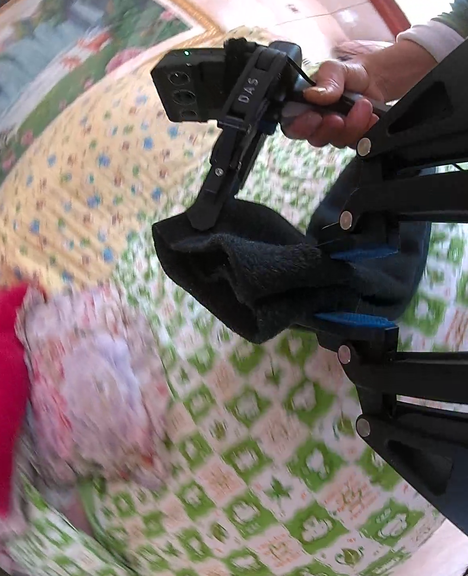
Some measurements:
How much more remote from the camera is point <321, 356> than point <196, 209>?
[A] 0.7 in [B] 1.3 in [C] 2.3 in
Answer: [C] 2.3 in
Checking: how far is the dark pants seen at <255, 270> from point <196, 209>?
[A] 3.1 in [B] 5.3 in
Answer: [A] 3.1 in
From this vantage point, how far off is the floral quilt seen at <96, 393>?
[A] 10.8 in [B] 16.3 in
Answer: [A] 10.8 in
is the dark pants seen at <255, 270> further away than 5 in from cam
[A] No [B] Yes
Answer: [A] No
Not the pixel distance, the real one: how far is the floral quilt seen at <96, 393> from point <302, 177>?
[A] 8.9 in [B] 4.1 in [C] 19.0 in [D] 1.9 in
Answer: [C] 19.0 in
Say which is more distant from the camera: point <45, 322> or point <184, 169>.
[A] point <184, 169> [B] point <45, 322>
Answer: [A] point <184, 169>
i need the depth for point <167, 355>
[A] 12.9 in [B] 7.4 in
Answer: [A] 12.9 in
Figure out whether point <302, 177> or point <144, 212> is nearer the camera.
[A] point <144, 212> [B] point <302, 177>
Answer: [B] point <302, 177>
